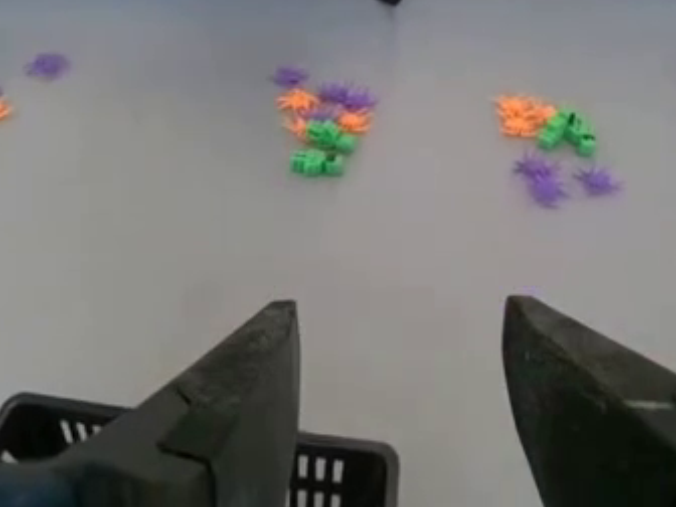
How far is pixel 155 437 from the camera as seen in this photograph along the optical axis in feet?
0.20

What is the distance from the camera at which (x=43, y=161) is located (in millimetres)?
433

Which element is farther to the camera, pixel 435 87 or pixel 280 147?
pixel 435 87

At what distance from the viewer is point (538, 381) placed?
91 millimetres

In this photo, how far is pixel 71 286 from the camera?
363 millimetres

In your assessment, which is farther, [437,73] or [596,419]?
[437,73]

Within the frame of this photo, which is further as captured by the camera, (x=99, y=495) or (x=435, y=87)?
(x=435, y=87)

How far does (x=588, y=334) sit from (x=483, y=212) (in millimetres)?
327

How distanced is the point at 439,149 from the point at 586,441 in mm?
385

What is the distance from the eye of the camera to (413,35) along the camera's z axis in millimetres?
551

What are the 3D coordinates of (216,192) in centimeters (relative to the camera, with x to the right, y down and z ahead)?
(-7.8, -4.0, 41.7)

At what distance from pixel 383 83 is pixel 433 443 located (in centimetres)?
29.6

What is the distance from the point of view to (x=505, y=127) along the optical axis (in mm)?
468

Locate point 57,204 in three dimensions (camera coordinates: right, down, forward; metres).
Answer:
(-0.176, -0.031, 0.406)

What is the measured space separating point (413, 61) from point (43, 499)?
1.721ft

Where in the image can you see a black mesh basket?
(367, 495)

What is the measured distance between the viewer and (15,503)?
34 millimetres

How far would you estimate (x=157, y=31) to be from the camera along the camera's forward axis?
54.8cm
